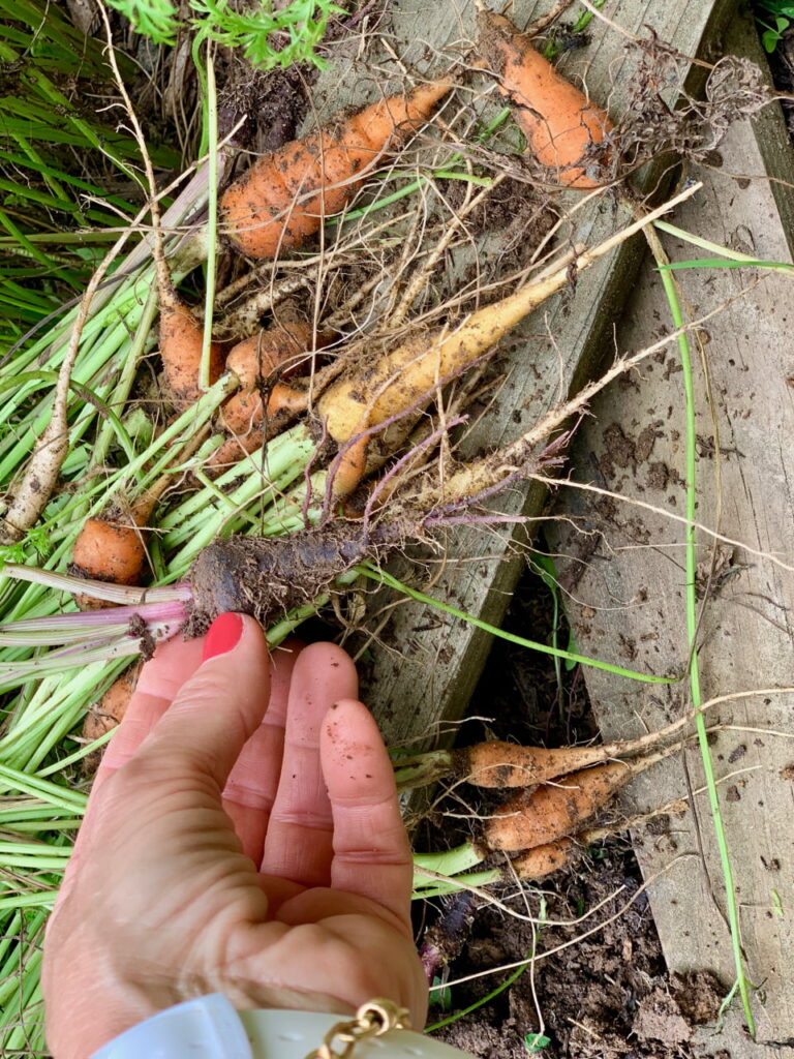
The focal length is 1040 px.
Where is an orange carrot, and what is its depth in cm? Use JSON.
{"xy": [318, 173], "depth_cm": 35.0}
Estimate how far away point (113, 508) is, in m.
0.34
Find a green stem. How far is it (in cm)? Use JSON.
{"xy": [694, 628], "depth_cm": 32.4}
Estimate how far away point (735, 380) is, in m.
0.35
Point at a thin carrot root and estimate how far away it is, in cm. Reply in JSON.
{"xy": [447, 352], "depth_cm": 32.3}
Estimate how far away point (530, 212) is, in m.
0.33
